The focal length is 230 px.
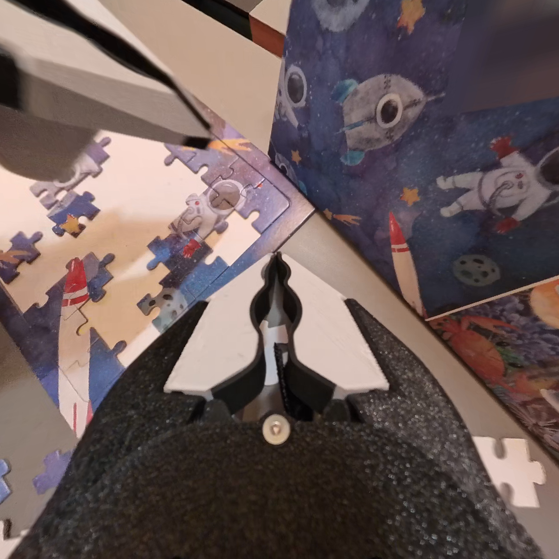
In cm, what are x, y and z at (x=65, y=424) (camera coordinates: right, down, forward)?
(-13.4, 9.1, 14.6)

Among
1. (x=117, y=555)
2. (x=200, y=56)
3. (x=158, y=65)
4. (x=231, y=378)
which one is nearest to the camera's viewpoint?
(x=117, y=555)

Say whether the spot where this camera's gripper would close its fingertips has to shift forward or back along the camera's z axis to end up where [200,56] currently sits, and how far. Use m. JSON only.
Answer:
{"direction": "forward", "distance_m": 0.044}

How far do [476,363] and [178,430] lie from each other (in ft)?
0.492

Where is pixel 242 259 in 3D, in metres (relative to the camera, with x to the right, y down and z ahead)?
(-0.025, -0.013, 0.159)

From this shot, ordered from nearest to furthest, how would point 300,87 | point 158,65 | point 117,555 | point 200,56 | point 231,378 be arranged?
point 117,555
point 231,378
point 158,65
point 300,87
point 200,56

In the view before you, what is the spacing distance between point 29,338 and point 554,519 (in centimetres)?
32.2

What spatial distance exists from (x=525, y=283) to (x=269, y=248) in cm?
12.5

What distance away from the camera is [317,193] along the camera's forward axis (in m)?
0.151

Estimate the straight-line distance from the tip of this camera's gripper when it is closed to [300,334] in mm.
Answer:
80

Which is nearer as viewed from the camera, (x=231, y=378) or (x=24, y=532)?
(x=231, y=378)

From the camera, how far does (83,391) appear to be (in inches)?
5.90

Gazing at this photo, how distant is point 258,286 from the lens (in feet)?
0.340

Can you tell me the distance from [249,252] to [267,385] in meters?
0.085

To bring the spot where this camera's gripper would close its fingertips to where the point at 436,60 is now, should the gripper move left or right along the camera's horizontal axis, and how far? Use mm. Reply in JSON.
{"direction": "right", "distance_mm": 52}

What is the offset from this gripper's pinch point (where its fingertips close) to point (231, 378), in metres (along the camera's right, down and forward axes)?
(-0.013, 0.043, -0.086)

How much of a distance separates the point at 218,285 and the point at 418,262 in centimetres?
11.9

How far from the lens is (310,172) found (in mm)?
145

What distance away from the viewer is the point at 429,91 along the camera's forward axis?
0.269ft

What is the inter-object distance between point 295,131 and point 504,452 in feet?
0.691

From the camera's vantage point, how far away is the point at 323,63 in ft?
0.340

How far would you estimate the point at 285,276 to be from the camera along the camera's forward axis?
121mm

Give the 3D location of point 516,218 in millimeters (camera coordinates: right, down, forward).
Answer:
(84, -22, 83)

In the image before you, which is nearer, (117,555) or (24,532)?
(117,555)

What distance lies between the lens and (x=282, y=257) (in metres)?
0.127

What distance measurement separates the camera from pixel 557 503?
0.392ft
